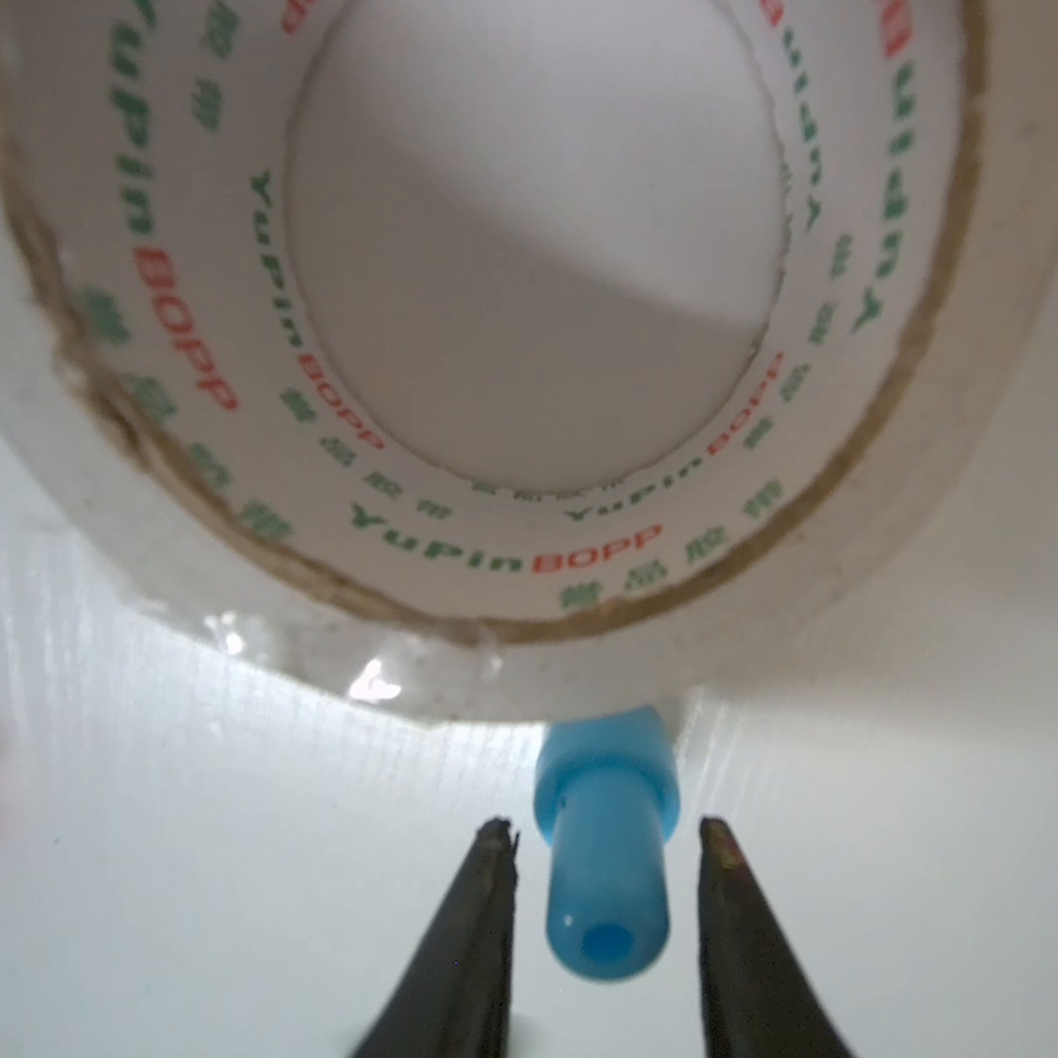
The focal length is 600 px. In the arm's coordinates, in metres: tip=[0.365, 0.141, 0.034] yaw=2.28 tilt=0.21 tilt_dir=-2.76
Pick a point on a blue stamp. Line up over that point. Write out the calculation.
Blue stamp: pixel (602, 866)
Where the gripper would land: (610, 862)
Offset right in the picture ≈ -0.002 m
Offset up in the picture ≈ 0.011 m
Picture right, in the arm's axes = (cos(yaw), sin(yaw)) = (cos(2.28), sin(2.28)) = (-0.651, 0.759)
Picture up, in the arm's axes = (-sin(yaw), cos(yaw)) = (-0.759, -0.651)
Move = offset right × picture right + offset up × picture up = -0.002 × (-0.651, 0.759) + 0.011 × (-0.759, -0.651) = (-0.007, -0.009) m
Target = tip + move = (0.365, 0.141) + (-0.007, -0.009) = (0.358, 0.132) m
Length of the move = √((-0.007)² + (-0.009)²) = 0.011 m
Lined up to begin with (within 0.02 m)? 0.011 < 0.02, so yes
